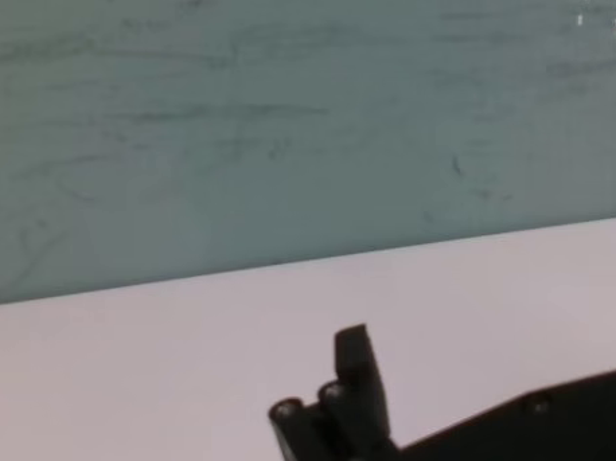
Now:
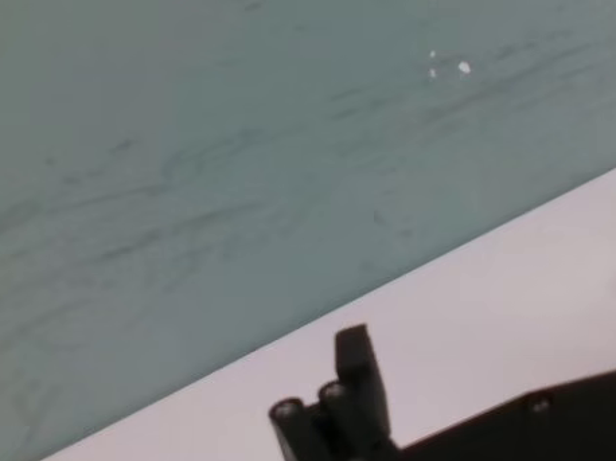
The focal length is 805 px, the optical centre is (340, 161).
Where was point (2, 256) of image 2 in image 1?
[37, 83]
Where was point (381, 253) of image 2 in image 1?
[448, 208]
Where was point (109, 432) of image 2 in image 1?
[101, 297]
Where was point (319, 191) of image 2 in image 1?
[398, 118]
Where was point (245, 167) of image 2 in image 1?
[321, 67]
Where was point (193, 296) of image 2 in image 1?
[226, 188]
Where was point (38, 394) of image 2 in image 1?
[42, 235]
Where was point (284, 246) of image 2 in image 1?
[340, 167]
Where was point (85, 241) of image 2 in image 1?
[126, 94]
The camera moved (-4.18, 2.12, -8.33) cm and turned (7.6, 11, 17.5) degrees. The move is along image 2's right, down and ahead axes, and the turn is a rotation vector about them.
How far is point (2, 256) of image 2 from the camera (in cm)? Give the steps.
Match in image 1: (37, 83)
Lens distortion: small
With the camera's turn undone = (37, 83) rotated by (-7.6, -11, -17.5) degrees = (-149, 316)
Shift in x = -149 - 2 = -151 px
Pixels from centre = -149 - 340 = -489 px
Depth = (focal length * move right - pixels from centre * move ahead) / shift = (805 * (-4.18) - (-489) * (-8.33)) / (-151) = (-3364.9 - 4073.37) / (-151) = -7438.27 / (-151) = 49.3 cm
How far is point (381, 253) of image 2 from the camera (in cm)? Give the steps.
Match in image 1: (448, 208)
Lens distortion: small
With the camera's turn undone = (448, 208) rotated by (-7.6, -11, -17.5) degrees = (321, 303)
Shift in x = 321 - 381 = -60 px
Pixels from centre = 321 - 340 = -19 px
Depth = (focal length * move right - pixels from centre * move ahead) / shift = (805 * (-4.18) - (-19) * (-8.33)) / (-60) = (-3364.9 - 158.27) / (-60) = -3523.17 / (-60) = 58.7 cm
